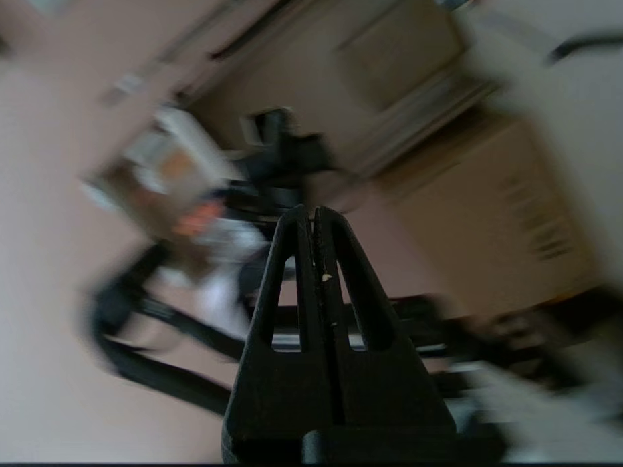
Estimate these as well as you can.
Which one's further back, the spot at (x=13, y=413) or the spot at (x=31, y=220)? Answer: The spot at (x=13, y=413).
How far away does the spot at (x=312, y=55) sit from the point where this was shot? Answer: 125 cm.
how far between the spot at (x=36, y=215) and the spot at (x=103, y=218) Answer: 23 cm.
